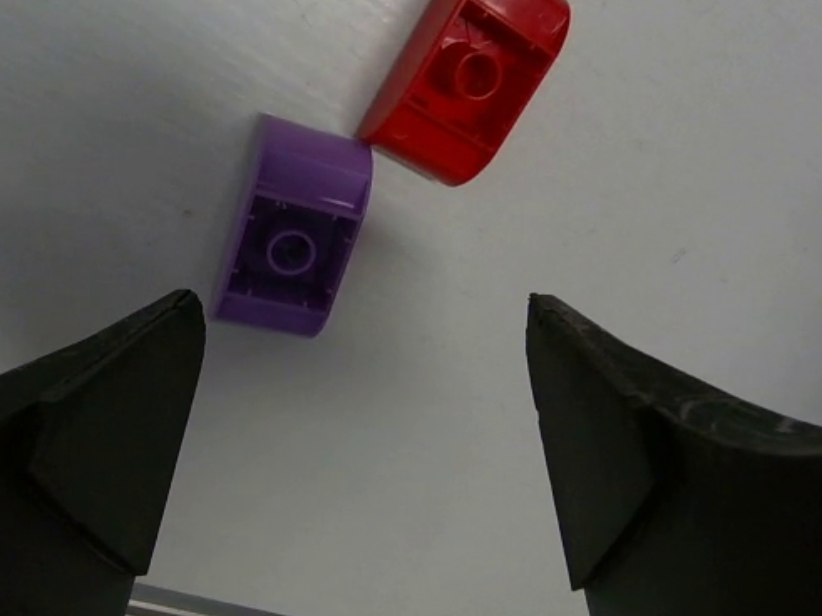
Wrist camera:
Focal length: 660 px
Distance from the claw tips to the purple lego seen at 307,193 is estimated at 41 millimeters.
